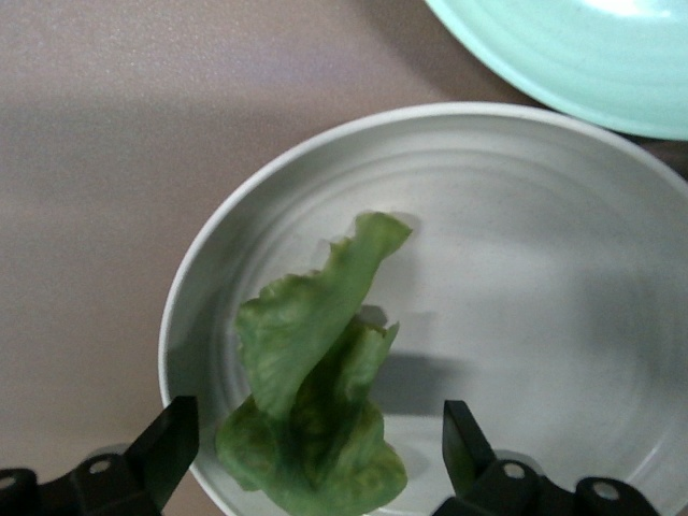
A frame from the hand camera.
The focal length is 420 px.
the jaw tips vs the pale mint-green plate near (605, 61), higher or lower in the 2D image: lower
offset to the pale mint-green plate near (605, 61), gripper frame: right by 82 millimetres, up by 122 millimetres, back by 38 millimetres
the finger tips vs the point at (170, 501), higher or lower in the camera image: higher
